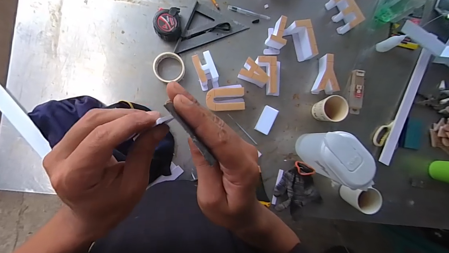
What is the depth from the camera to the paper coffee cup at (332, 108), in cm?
63.8
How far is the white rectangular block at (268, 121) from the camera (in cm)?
64.9
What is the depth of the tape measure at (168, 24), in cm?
62.9
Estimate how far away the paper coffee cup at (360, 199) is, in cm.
62.5
